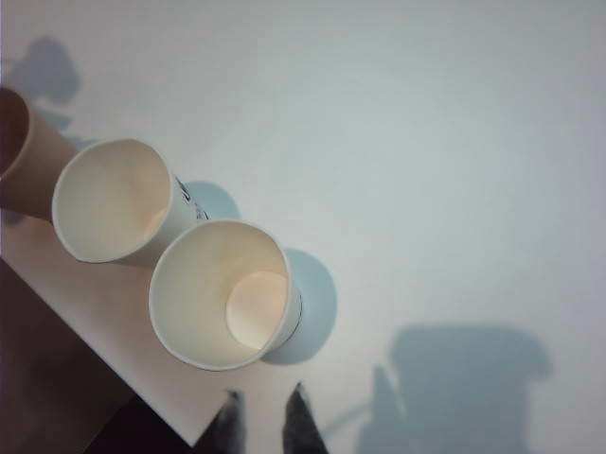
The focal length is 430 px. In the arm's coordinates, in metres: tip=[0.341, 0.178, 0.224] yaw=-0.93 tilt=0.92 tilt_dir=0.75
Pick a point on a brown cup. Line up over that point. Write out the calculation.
Brown cup: pixel (34, 151)
Going straight down, the gripper lands at: (340, 391)
Gap right in the image: about -0.178 m
Gap up in the image: about 0.133 m
Image right, in the arm's axes = (cos(yaw), sin(yaw)) = (cos(-0.93), sin(-0.93)) = (0.598, -0.802)
Image up, in the arm's axes = (-sin(yaw), cos(yaw)) = (0.802, 0.598)
Move = gap right * image right + gap up * image up = -0.178 * (0.598, -0.802) + 0.133 * (0.802, 0.598) = (0.000, 0.222) m
New position = tip + move = (0.341, 0.178) + (0.000, 0.222) = (0.341, 0.400) m
Length of the move = sqrt(0.000^2 + 0.222^2) = 0.222 m
Already lined up (within 0.02 m)? 0.222 >= 0.02, so no
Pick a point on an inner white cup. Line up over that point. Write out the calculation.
Inner white cup: pixel (225, 297)
Going straight down, the gripper lands at: (340, 391)
Gap right in the image: about -0.079 m
Gap up in the image: about 0.059 m
Image right, in the arm's axes = (cos(yaw), sin(yaw)) = (cos(-0.93), sin(-0.93)) = (0.598, -0.802)
Image up, in the arm's axes = (-sin(yaw), cos(yaw)) = (0.802, 0.598)
Move = gap right * image right + gap up * image up = -0.079 * (0.598, -0.802) + 0.059 * (0.802, 0.598) = (0.000, 0.099) m
New position = tip + move = (0.341, 0.178) + (0.000, 0.099) = (0.341, 0.277) m
Length of the move = sqrt(0.000^2 + 0.099^2) = 0.099 m
Already lined up (within 0.02 m)? 0.099 >= 0.02, so no
